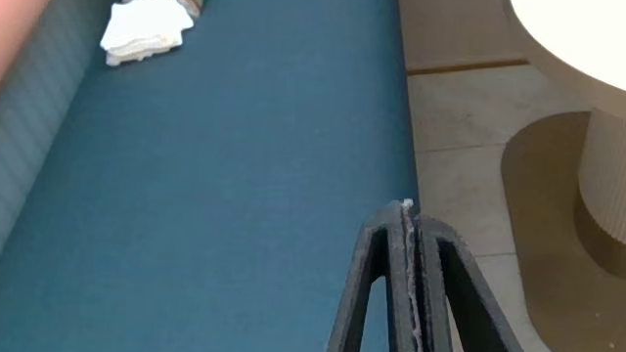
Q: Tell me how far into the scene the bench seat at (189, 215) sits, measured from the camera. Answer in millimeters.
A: Along the camera's viewing axis, the bench seat at (189, 215) is 769 millimeters out.
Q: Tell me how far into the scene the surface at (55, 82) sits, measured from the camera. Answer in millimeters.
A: Along the camera's viewing axis, the surface at (55, 82) is 976 millimeters out.
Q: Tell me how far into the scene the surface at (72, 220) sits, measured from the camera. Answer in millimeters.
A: Along the camera's viewing axis, the surface at (72, 220) is 801 millimeters out.
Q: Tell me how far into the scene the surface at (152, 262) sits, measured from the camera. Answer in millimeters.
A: Along the camera's viewing axis, the surface at (152, 262) is 721 millimeters out.
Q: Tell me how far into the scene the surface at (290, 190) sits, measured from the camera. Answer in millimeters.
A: Along the camera's viewing axis, the surface at (290, 190) is 771 millimeters out.
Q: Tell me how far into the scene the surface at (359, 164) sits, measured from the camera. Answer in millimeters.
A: Along the camera's viewing axis, the surface at (359, 164) is 784 millimeters out.
